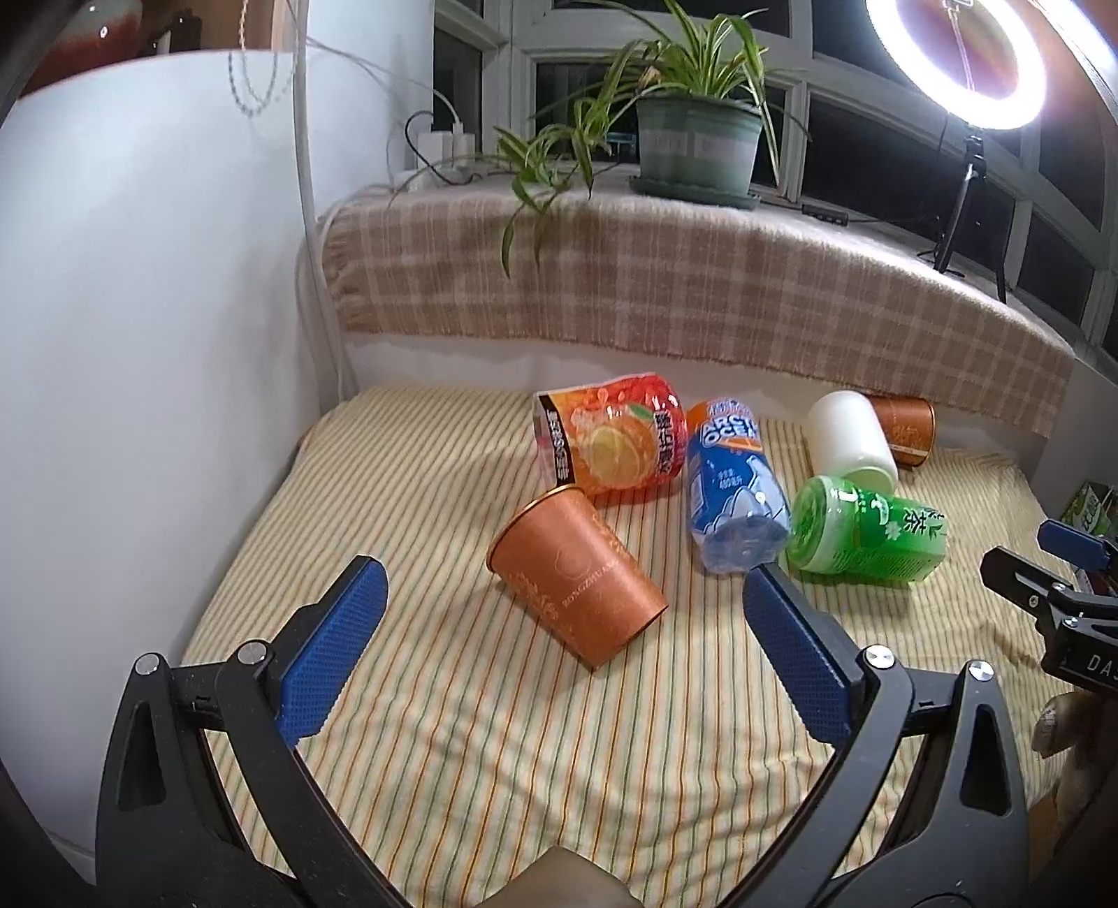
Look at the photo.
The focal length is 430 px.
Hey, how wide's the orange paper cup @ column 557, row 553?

Around 5.8 centimetres.

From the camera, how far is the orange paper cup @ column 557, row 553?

Around 20.7 centimetres.

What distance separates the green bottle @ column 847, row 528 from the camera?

Around 21.9 centimetres.

